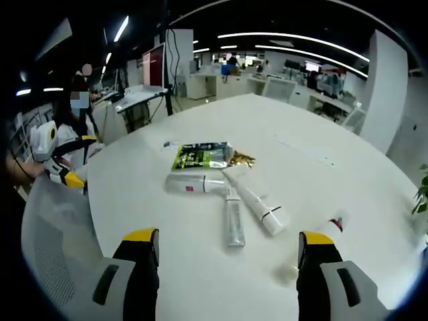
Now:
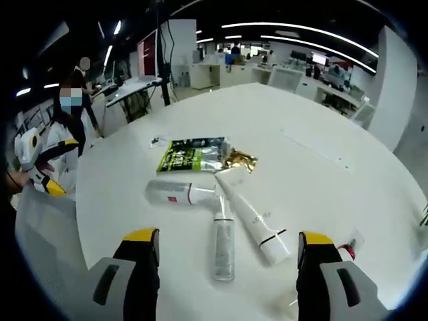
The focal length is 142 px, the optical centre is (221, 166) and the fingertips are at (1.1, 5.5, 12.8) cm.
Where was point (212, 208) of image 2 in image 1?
[222, 195]
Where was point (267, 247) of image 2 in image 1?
[267, 220]
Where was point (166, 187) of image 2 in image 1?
[183, 179]
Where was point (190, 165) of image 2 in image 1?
[200, 164]
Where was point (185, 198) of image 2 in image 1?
[201, 187]
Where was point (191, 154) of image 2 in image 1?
[201, 155]
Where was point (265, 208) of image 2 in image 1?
[263, 192]
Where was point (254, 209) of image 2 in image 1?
[255, 193]
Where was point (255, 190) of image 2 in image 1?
[255, 181]
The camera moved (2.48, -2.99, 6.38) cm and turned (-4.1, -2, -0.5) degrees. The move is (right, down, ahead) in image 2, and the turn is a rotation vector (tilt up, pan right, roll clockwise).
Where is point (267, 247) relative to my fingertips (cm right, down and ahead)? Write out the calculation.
In image 1: (267, 220)
Lens distortion: too large to triangulate
Estimated depth ≈ 15.1 cm
Right of the camera ≈ 5.7 cm
Down from the camera ≈ 10.2 cm
Offset = (right, down, depth) - fingertips = (5.7, 10.2, 15.1) - (1.1, 5.5, 12.8) = (4.6, 4.7, 2.3) cm
If I closed now, would that point be between the fingertips? no
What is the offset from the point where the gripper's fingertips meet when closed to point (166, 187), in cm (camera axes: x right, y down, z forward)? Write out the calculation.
In image 1: (183, 179)
Lens distortion: too large to triangulate
Estimated depth ≈ 21.8 cm
Right of the camera ≈ -9.1 cm
Down from the camera ≈ 3.5 cm
Offset = (right, down, depth) - fingertips = (-9.1, 3.5, 21.8) - (1.1, 5.5, 12.8) = (-10.2, -2.0, 9.0) cm
If I closed now, would that point be between the fingertips? no
